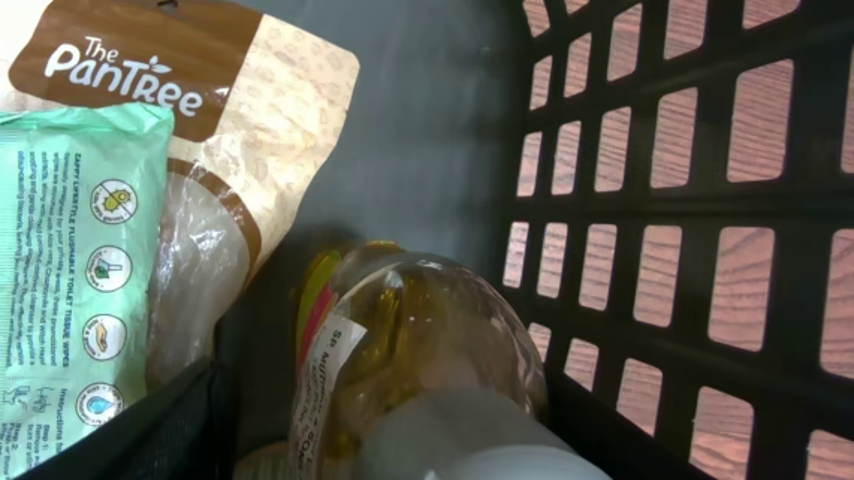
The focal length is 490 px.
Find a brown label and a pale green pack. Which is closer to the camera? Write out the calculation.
Brown label: pixel (133, 44), depth ≈ 16.7 cm
Pale green pack: pixel (32, 187), depth ≈ 13.7 cm
Depths: 13.7 < 16.7
Answer: pale green pack
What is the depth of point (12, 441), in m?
0.134
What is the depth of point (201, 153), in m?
0.164
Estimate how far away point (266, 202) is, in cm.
17.8
